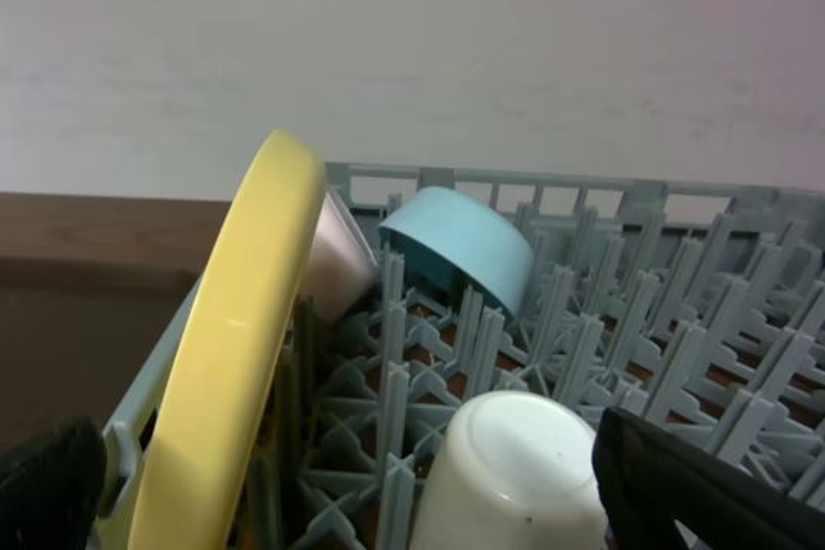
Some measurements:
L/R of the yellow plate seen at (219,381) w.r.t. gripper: Left
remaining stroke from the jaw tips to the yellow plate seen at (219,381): 34 millimetres
